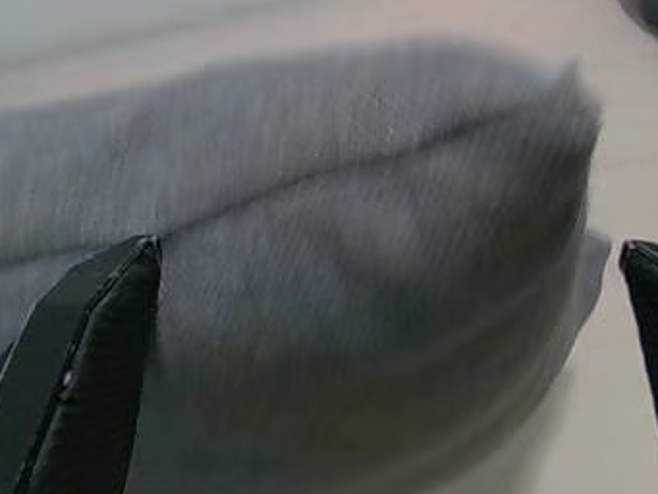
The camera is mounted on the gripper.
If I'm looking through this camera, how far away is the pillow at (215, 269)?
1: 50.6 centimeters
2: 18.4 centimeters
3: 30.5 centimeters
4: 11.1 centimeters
4
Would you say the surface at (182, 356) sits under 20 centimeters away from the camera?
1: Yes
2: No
1
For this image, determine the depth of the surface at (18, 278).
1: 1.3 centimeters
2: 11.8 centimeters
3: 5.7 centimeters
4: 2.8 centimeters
2
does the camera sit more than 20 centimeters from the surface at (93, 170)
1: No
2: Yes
1
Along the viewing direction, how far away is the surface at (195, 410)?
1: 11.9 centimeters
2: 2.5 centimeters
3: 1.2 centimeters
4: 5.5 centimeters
1
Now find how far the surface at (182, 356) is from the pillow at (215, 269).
1.3 centimeters
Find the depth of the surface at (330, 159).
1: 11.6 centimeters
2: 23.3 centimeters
1
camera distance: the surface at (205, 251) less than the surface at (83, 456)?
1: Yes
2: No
2
